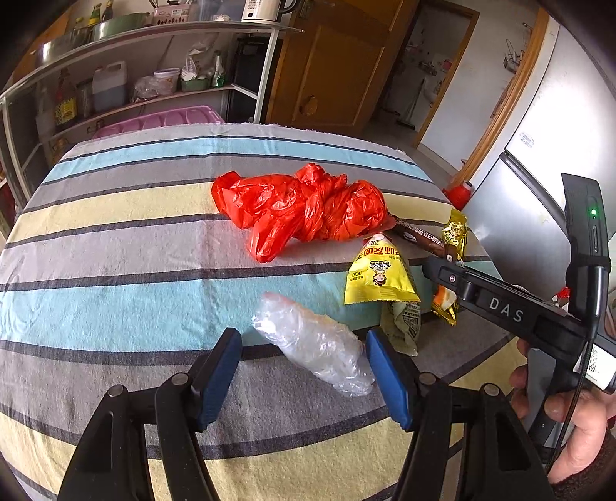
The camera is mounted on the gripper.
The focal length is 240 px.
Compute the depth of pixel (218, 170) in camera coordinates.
208 mm
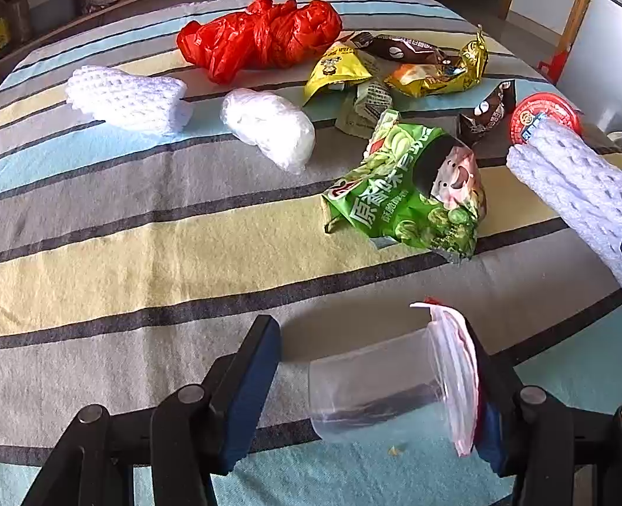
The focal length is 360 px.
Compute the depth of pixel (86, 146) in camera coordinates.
195 mm
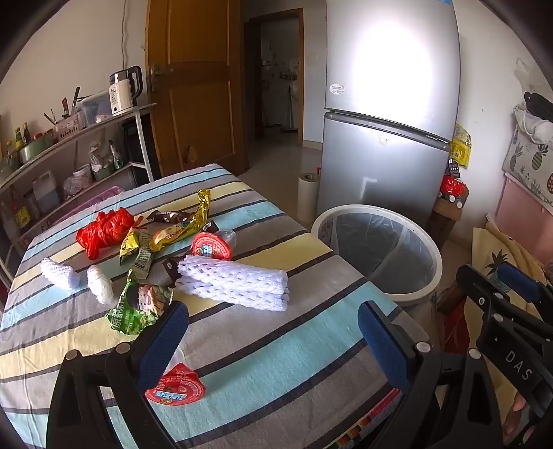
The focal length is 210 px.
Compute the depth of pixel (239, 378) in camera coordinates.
138 mm
